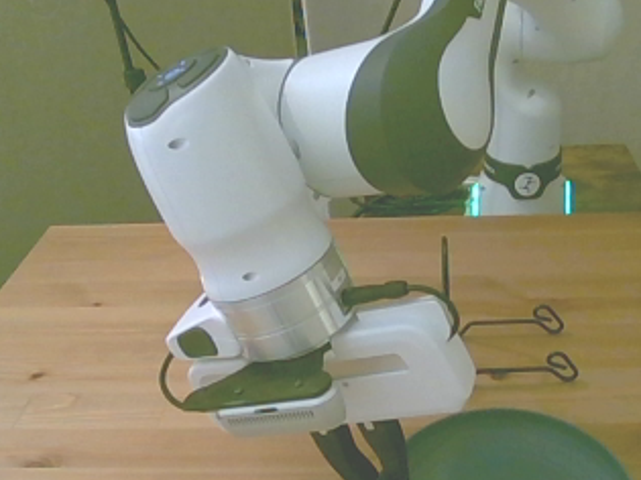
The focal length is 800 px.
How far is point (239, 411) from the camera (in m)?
0.572
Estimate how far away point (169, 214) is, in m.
0.457
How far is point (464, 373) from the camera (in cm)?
51.2
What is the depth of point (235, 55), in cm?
45.0
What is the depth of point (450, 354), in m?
0.500
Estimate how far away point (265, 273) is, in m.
0.467
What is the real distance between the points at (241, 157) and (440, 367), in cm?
17.4
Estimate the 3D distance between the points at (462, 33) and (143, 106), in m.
0.190
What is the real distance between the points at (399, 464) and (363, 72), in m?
0.282
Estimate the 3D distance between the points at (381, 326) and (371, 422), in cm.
9.1
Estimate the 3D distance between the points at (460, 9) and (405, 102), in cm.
8.6
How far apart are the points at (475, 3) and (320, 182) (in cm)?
14.8
